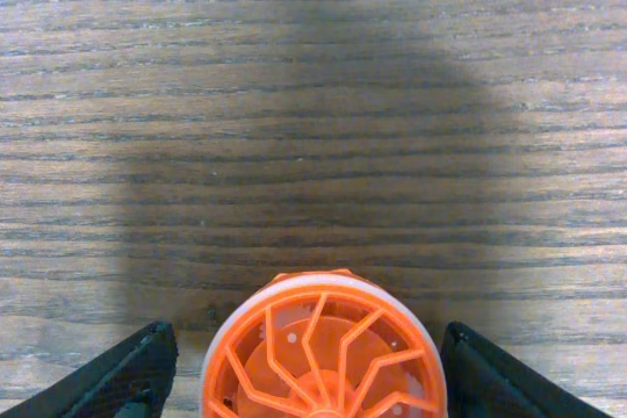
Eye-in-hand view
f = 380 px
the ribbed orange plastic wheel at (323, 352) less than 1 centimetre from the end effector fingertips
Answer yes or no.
No.
